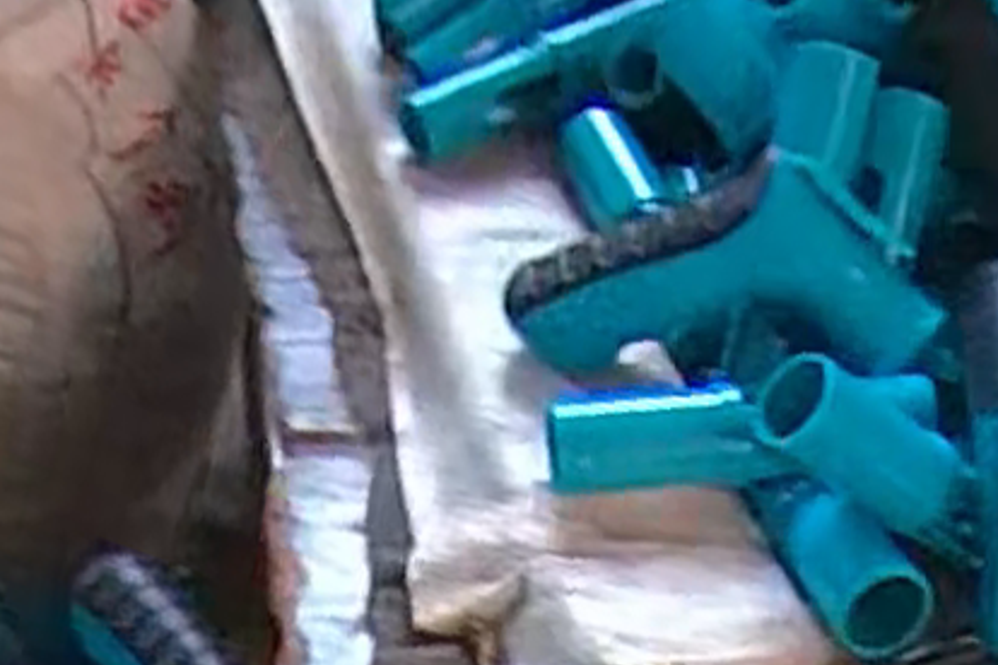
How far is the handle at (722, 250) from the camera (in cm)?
55.0
